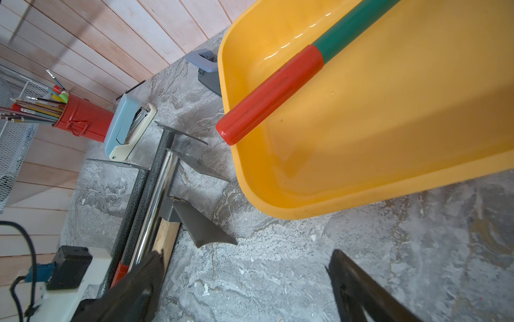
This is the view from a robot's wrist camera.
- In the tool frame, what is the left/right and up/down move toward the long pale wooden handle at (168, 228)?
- Left 4.6 inches and down 4.6 inches
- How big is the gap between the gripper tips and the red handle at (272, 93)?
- Around 4.9 inches
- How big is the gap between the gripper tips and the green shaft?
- Around 8.5 inches
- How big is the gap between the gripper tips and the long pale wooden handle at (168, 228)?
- Around 8.3 inches
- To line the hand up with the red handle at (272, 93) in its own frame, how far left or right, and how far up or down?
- Right 0.8 inches and up 2.6 inches
